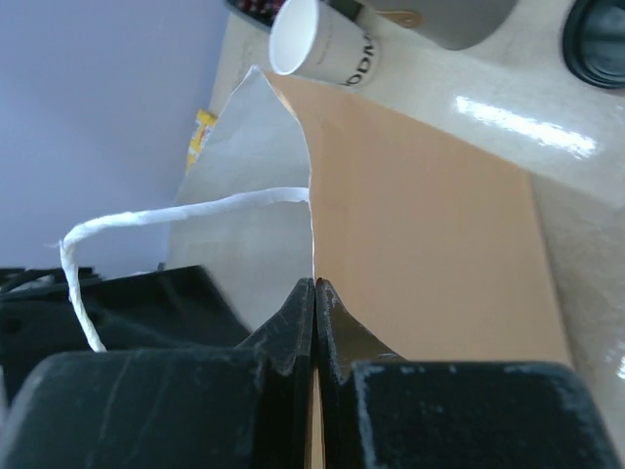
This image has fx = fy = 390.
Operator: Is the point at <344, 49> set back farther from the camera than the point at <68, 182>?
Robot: Nope
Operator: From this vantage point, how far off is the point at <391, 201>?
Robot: 18.9 cm
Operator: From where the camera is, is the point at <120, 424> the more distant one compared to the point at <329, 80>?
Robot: Nope
